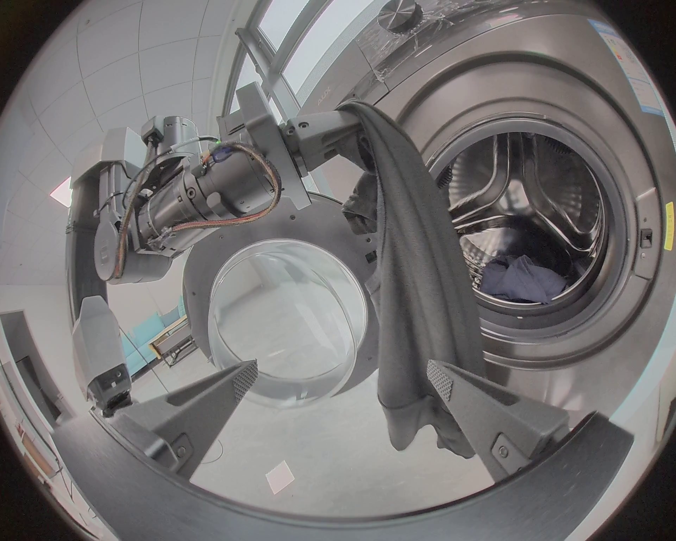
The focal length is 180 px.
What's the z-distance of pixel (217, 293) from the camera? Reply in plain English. Looking through the camera, pixel (217, 293) is about 11.6 in away.
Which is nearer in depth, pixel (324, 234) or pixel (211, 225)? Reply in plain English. Measured from the camera, the closer of pixel (324, 234) and pixel (211, 225) is pixel (211, 225).
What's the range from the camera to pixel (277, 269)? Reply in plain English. Along the camera's viewing axis, pixel (277, 269) is 11.8 in out.
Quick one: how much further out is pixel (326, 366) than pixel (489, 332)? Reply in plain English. Seen from the camera, pixel (326, 366) lies further off than pixel (489, 332) by about 3.9 in.
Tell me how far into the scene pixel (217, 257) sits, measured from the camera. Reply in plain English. Seen from the camera, pixel (217, 257) lies at a depth of 11.1 in.
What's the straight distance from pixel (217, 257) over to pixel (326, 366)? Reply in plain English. A straight line from pixel (217, 257) to pixel (326, 366) would be 11.8 in long.
